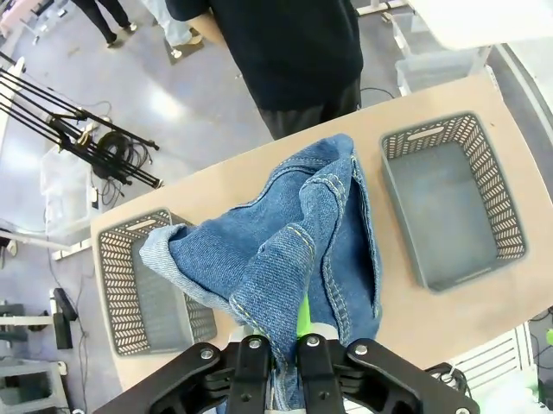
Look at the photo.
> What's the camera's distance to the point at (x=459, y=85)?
64.1 centimetres.
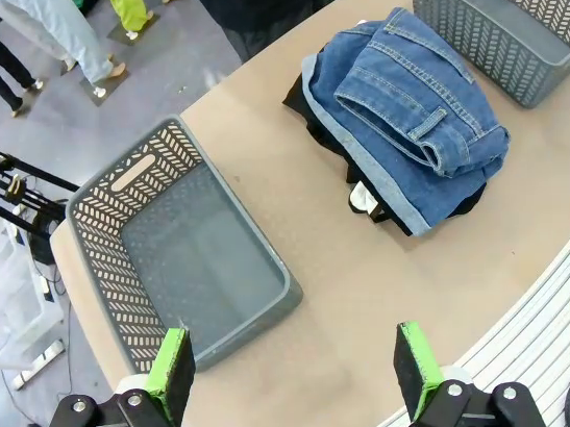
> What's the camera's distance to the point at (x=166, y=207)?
59.2 centimetres.
